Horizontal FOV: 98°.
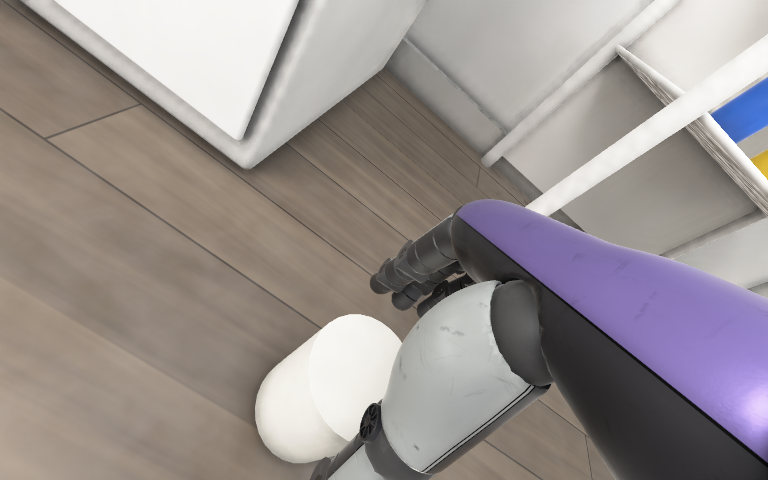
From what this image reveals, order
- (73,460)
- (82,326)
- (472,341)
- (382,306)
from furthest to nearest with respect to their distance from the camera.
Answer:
(382,306), (82,326), (73,460), (472,341)

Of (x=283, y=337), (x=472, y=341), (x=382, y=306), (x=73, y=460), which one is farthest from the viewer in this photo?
(x=382, y=306)

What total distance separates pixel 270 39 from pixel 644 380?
0.379m

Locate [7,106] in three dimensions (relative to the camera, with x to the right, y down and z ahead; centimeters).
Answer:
(-37.6, -13.3, 33.8)

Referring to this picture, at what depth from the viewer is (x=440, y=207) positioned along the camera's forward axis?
2.371 ft

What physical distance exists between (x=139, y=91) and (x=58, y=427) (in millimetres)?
390

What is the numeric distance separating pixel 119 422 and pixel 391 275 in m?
0.242

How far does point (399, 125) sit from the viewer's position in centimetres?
82.2

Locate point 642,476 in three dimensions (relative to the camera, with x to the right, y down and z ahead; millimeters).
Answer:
(59, 54, 77)

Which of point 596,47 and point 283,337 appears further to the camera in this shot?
point 596,47

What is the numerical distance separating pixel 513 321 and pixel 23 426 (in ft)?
1.087

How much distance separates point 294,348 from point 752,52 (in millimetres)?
619

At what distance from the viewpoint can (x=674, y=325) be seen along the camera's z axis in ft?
0.257

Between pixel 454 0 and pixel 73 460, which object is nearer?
pixel 73 460

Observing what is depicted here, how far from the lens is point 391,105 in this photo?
857 mm

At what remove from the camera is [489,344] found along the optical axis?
119mm

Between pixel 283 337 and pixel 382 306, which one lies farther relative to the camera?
pixel 382 306

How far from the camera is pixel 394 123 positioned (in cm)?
81.2

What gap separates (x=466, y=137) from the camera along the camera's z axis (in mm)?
1018

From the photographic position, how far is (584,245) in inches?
4.60

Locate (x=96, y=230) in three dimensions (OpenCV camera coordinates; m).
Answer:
(-0.275, -0.009, 0.324)

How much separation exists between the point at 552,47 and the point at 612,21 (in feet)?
0.420

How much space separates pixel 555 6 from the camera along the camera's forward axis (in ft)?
2.629
